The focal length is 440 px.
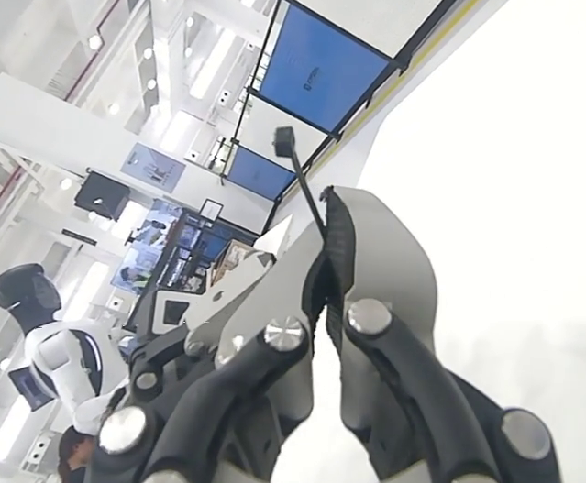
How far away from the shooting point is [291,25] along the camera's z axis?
297.3cm

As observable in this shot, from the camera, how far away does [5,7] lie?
5.090 metres

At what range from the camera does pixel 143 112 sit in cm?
662.9

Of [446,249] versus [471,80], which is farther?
[471,80]

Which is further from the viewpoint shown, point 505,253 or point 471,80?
point 471,80

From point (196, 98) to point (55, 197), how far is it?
2.625 m

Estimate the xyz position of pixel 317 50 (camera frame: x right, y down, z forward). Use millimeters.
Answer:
(234, -1475, 3090)

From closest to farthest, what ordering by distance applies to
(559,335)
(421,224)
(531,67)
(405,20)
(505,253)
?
(559,335) < (505,253) < (531,67) < (421,224) < (405,20)

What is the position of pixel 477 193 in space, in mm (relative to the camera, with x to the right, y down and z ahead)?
(153, -40, 319)

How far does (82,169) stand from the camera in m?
5.133

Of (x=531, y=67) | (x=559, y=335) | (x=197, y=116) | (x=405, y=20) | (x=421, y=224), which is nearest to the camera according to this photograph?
(x=559, y=335)

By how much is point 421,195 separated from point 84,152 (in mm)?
5365

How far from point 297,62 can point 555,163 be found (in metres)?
3.355

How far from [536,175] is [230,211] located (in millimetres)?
5333

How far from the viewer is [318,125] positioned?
396.5cm

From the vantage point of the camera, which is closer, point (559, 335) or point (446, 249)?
point (559, 335)

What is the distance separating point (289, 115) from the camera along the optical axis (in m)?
3.978

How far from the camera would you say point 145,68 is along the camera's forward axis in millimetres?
6629

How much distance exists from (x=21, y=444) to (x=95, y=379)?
280.58 inches

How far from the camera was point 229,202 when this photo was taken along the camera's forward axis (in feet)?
18.051

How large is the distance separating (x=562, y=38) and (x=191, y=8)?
7.399m

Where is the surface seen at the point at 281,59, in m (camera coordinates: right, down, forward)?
(-0.048, -1.506, 3.329)

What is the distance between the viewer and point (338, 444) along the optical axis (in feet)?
1.198
